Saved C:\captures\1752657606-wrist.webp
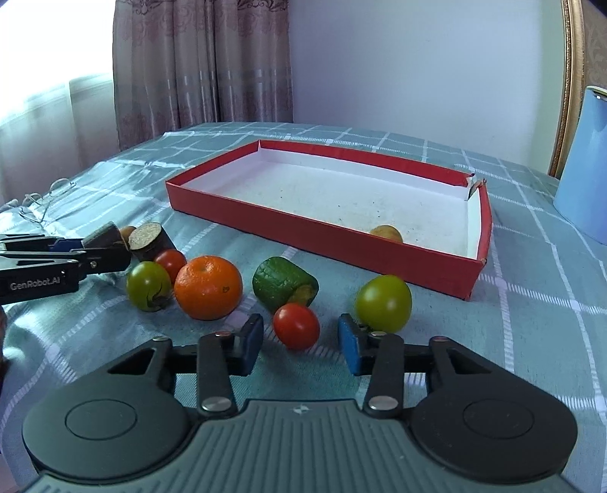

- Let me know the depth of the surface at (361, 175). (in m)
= 0.359
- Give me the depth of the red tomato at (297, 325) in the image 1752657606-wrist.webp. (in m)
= 0.137
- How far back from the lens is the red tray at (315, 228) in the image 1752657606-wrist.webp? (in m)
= 0.210
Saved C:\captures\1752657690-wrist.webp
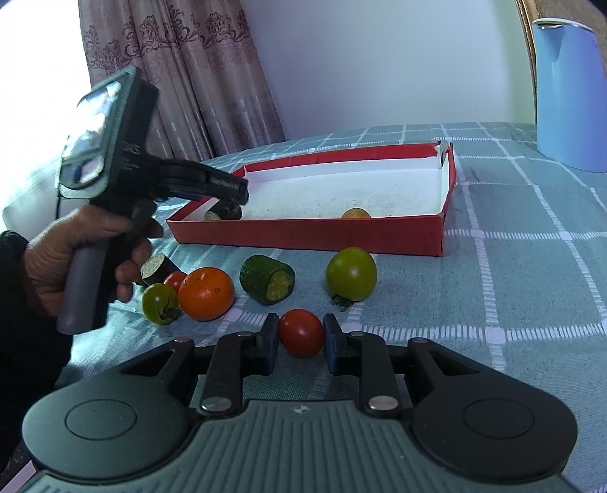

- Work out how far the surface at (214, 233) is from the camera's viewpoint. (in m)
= 0.296
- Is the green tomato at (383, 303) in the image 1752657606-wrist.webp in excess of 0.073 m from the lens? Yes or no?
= Yes.
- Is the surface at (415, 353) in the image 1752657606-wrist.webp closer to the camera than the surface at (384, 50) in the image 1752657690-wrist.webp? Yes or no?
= Yes.
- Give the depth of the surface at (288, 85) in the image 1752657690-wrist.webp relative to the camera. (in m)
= 1.229
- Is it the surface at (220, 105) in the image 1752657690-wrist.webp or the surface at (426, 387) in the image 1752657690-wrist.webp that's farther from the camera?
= surface at (220, 105) in the image 1752657690-wrist.webp
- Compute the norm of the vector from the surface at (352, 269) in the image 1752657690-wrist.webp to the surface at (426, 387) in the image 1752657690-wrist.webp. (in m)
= 0.112
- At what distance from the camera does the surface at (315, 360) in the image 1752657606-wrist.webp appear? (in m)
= 0.150
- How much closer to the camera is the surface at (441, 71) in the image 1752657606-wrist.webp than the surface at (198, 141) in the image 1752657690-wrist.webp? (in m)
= 0.248
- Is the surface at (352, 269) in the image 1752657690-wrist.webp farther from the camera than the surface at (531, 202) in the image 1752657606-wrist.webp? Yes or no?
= No.
